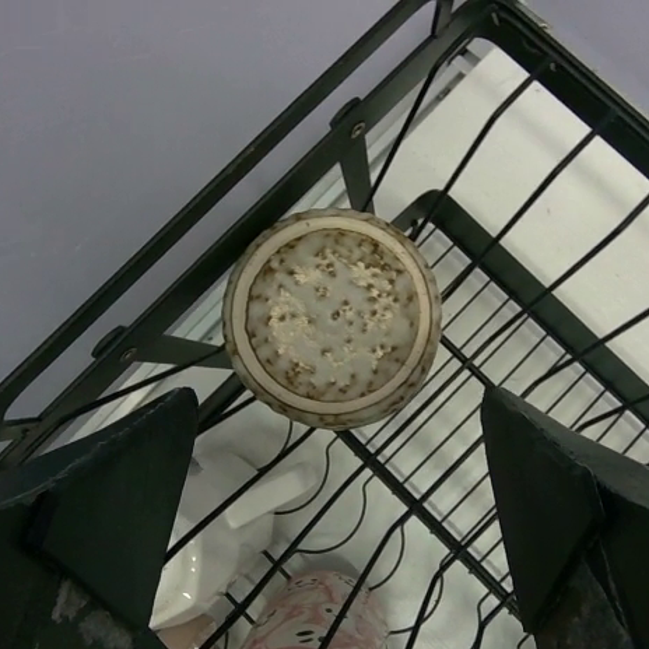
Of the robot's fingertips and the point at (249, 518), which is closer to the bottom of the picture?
The point at (249, 518) is closer to the bottom edge than the robot's fingertips.
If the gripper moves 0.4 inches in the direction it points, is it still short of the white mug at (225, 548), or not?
yes
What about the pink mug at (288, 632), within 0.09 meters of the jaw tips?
no
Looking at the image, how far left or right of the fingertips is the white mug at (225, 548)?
About 0.060 meters left.
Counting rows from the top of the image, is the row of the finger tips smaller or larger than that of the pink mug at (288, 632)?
The row number is smaller for the finger tips.
